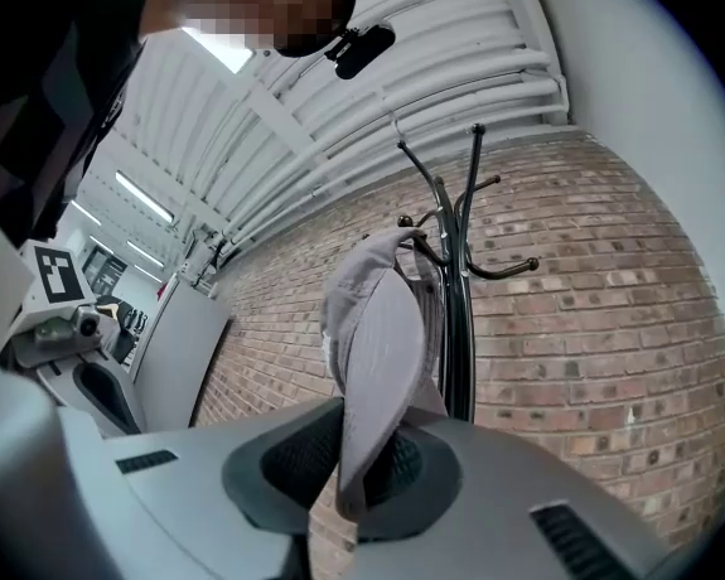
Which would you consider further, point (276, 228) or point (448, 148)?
point (276, 228)

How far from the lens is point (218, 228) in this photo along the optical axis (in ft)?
7.381

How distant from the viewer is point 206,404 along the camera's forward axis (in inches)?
39.77

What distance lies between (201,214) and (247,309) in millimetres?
1850

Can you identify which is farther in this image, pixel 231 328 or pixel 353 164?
pixel 231 328

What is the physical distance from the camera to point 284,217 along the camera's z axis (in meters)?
1.638

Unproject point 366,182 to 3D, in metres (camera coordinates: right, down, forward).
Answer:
(0.035, -0.794, 1.311)

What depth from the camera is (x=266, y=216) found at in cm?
168.7

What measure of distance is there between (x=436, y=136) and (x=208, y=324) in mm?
2131

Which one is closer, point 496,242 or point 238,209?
point 496,242

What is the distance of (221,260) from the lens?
2.335 m

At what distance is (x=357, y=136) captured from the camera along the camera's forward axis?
1097 millimetres

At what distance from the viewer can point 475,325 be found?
0.508 meters

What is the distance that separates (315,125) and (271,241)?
4.114 ft

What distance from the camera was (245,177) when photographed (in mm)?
1641

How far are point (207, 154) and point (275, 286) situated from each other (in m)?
1.671

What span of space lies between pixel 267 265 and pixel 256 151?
1.112m

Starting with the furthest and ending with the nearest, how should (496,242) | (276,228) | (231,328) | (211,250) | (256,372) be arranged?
(211,250) > (276,228) > (231,328) > (256,372) > (496,242)

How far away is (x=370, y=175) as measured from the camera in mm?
1264

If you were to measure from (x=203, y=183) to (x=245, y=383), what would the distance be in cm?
230.0

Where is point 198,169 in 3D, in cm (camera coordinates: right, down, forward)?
(-179.7, -138.7, 151.6)

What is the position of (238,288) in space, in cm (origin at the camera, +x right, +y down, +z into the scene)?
(-140.4, -3.5, 192.8)

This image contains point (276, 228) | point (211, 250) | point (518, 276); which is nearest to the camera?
point (518, 276)
